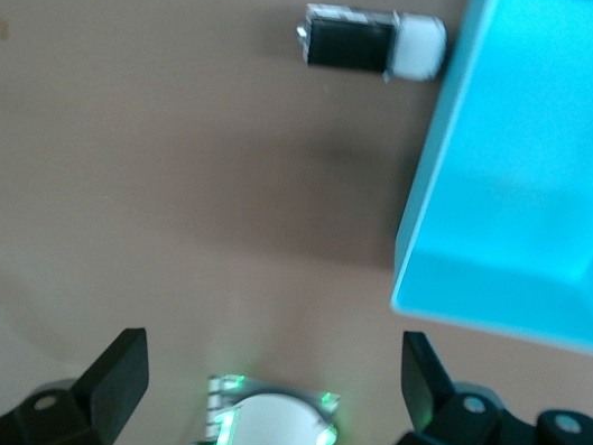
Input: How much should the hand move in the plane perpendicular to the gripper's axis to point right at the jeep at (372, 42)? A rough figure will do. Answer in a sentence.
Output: Shift it 7cm to the right and 16cm up.
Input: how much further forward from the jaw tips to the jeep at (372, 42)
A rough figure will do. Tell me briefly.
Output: 23cm forward.
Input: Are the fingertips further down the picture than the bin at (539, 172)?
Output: Yes.
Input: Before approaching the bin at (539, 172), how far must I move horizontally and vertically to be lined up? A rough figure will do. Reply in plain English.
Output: 25cm to the right and 4cm up to line up with the bin at (539, 172).
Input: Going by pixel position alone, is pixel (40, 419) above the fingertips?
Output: No.
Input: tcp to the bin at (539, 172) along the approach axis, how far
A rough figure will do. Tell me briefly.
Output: Roughly 29cm.
